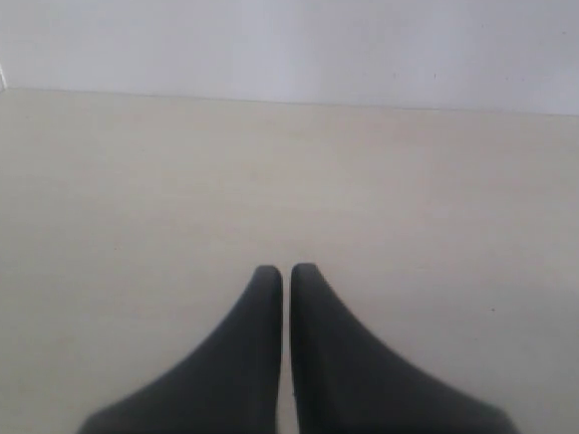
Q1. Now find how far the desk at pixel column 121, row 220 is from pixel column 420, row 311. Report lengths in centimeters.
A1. about 22.6 centimetres

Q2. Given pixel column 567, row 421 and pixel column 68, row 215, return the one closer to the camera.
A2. pixel column 567, row 421

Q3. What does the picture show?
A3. Two dark gripper fingers reach over an empty, light beige surface with a pale wall-like area behind it.

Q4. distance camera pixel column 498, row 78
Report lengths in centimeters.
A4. about 54.8 centimetres

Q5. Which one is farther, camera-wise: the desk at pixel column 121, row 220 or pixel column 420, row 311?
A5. the desk at pixel column 121, row 220

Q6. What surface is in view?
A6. a light beige tabletop

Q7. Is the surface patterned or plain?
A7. mostly plain, with a few tiny specks

